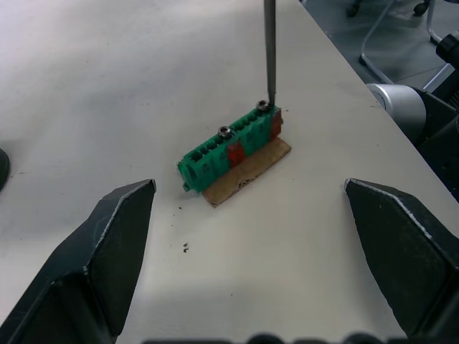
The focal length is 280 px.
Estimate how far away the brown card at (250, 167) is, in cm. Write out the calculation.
Real span ~ 4.3 cm
Opposite edges: (206, 200), (285, 143)
Span in the image = sqrt((285 - 206)**2 + (200 - 143)**2) = 97 px
Distance from the camera = focal length * real span / span in the image = 280 * 4.3 / 97 = 12.4 cm
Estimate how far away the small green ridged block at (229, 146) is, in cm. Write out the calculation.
Real span ~ 4.8 cm
Opposite edges: (184, 180), (280, 109)
Span in the image = sqrt((280 - 184)**2 + (180 - 109)**2) = 119 px
Distance from the camera = focal length * real span / span in the image = 280 * 4.8 / 119 = 11.3 cm
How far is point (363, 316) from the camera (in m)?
0.082
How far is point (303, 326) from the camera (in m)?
0.083
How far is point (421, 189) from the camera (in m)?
0.104
